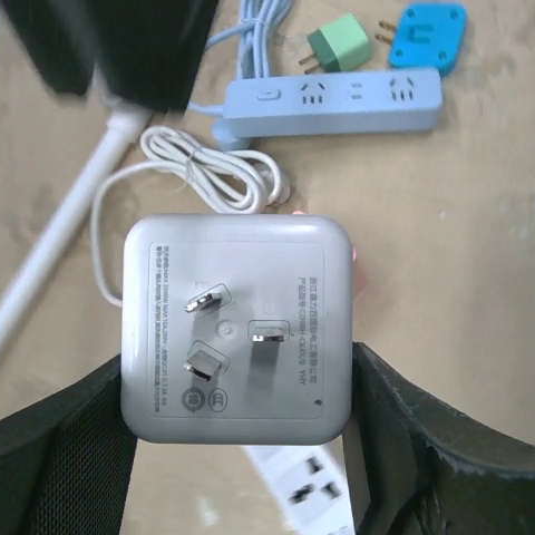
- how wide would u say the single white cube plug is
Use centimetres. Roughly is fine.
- 6 cm
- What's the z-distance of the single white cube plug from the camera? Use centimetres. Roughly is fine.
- 12 cm
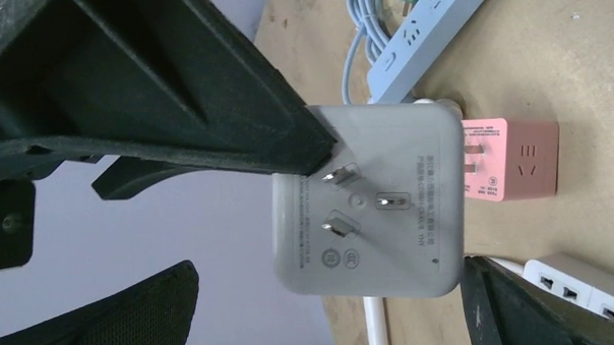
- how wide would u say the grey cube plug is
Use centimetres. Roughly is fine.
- 5 cm
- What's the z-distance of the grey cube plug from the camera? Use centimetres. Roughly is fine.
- 12 cm
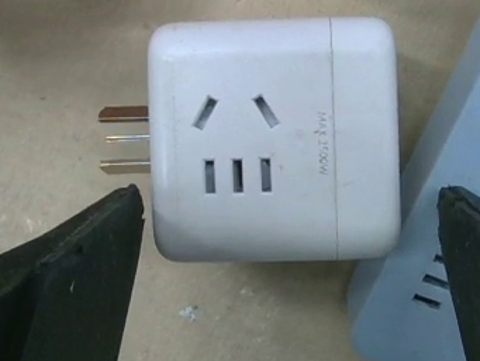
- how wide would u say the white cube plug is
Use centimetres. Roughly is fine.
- 6 cm
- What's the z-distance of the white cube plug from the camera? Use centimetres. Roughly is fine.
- 14 cm
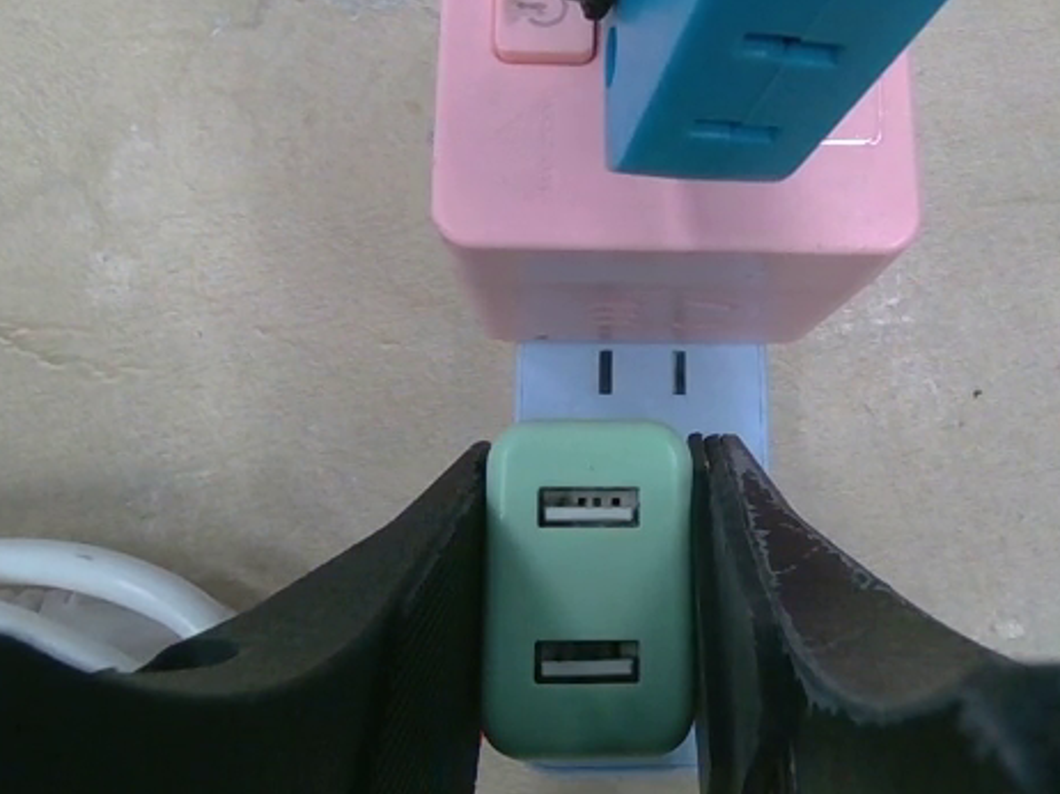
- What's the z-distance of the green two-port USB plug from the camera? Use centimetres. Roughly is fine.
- 12 cm
